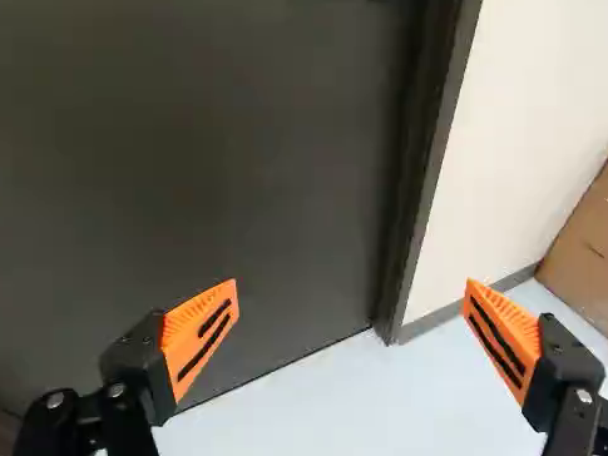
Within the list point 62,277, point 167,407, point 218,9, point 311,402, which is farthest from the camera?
point 311,402

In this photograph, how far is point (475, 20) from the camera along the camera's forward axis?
0.384 m

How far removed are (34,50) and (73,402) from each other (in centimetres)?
42.4

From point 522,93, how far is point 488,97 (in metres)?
0.094

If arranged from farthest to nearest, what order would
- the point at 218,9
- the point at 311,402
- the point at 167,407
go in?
the point at 311,402 → the point at 218,9 → the point at 167,407

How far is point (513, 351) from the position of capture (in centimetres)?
12.0

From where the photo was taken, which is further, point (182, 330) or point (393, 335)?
point (393, 335)

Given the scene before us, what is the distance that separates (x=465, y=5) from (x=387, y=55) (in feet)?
0.423

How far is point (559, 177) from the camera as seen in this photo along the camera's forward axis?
756 millimetres

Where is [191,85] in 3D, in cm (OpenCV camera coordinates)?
(-14.9, -19.2, 42.1)

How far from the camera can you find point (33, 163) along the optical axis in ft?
1.439

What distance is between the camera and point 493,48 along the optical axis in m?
0.425

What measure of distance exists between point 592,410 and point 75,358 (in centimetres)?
82.4

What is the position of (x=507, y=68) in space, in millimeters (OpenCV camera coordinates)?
(344, -272, 460)

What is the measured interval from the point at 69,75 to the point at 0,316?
1.415 feet

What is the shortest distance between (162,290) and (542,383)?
0.641 m

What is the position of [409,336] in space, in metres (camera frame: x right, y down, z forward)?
(0.357, 0.367, 0.990)

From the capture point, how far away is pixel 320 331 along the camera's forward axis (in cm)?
93.3

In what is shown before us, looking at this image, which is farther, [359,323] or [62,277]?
[359,323]

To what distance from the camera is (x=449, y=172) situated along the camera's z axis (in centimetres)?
58.0

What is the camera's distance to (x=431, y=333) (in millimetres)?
998

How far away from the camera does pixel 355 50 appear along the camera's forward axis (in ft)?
1.476
